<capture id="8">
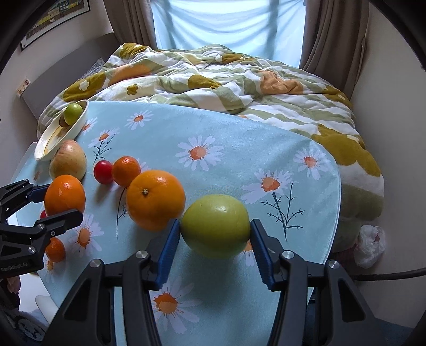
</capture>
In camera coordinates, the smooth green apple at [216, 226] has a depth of 102 millimeters.
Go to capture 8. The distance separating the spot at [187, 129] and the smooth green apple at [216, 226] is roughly 173 millimeters.
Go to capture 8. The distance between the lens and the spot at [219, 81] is 653 millimeters.
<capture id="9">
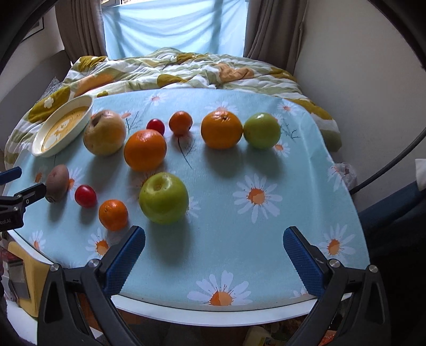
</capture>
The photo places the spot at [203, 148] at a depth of 234 millimeters.
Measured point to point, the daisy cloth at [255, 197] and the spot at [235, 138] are 80 millimeters apart.
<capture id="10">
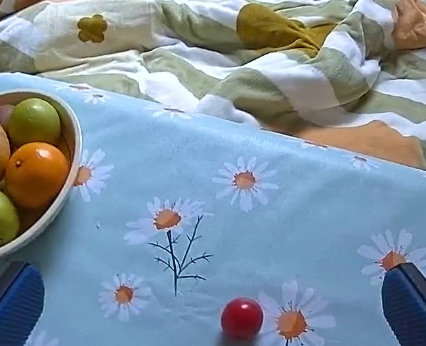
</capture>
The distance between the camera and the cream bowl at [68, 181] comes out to 318 millimeters.
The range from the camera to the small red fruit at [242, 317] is 258 millimeters.
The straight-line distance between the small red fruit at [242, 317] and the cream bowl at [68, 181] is 176 millimeters.
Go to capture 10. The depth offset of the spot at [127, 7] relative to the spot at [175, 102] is 136 millimeters.
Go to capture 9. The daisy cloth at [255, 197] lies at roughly 198 millimeters from the camera.
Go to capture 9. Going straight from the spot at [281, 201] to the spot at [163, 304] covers 184 millimeters.
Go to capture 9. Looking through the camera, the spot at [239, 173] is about 215 millimeters away.
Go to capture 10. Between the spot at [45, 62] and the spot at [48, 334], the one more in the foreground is the spot at [48, 334].
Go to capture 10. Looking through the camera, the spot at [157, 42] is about 747 millimeters away.
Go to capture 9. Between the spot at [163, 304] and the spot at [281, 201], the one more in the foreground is the spot at [163, 304].
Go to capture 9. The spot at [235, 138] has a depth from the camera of 208 millimeters.
